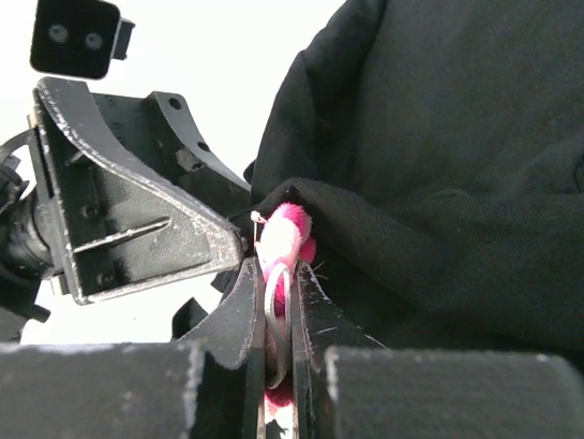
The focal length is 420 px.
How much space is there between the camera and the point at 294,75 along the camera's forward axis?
214 millimetres

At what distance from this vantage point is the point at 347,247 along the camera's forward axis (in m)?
0.137

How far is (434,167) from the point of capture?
0.531 ft

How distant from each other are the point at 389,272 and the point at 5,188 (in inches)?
8.24

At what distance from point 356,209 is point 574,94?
0.071m

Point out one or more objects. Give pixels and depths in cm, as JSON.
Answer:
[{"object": "brooch", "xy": [285, 234], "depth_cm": 13.2}]

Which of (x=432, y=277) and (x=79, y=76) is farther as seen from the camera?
(x=79, y=76)

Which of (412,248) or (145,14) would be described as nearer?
(412,248)

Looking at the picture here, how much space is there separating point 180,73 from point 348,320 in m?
0.516

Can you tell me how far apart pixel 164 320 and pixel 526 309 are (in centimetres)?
44.8

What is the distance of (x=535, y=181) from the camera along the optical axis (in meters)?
0.120

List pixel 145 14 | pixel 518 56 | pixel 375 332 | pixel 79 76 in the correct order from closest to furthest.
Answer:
pixel 518 56, pixel 375 332, pixel 79 76, pixel 145 14

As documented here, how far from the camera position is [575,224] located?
0.099 meters

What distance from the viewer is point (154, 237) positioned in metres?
0.168

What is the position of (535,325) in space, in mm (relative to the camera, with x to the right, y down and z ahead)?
(63, 27, 108)

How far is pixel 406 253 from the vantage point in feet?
0.407

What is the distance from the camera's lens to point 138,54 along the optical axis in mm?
510

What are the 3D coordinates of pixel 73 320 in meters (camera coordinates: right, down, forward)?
(-0.350, 0.161, 0.660)
